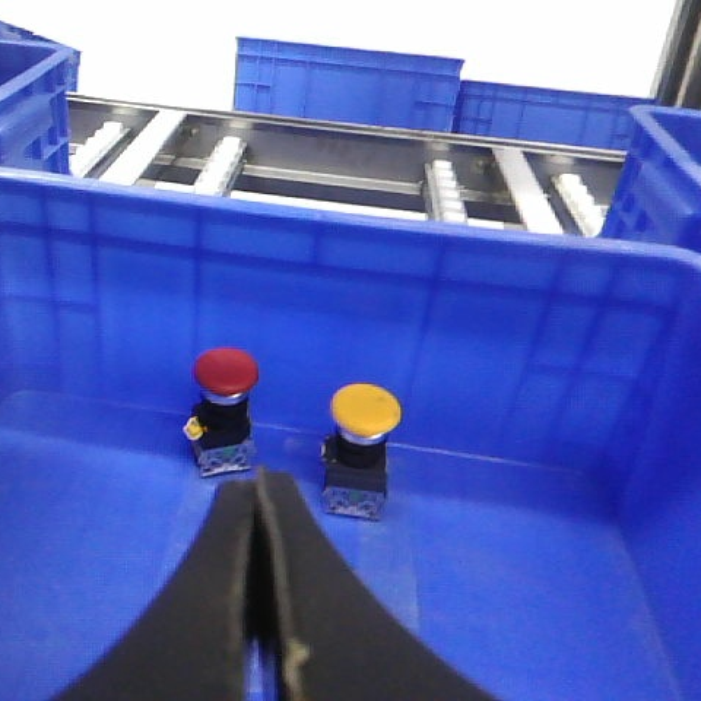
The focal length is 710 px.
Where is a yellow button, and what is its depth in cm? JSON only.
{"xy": [365, 409], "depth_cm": 38.8}
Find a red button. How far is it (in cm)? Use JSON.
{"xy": [225, 371], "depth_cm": 40.7}
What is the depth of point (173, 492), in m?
0.428
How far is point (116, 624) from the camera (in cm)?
35.5
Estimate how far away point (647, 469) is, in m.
0.400
